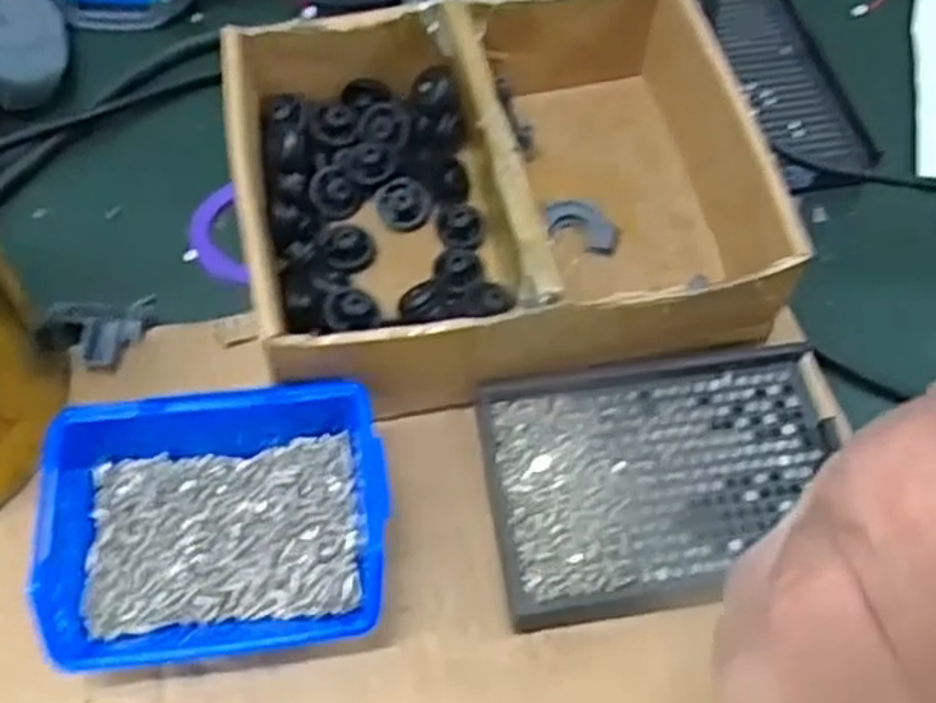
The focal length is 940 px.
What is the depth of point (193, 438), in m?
0.307
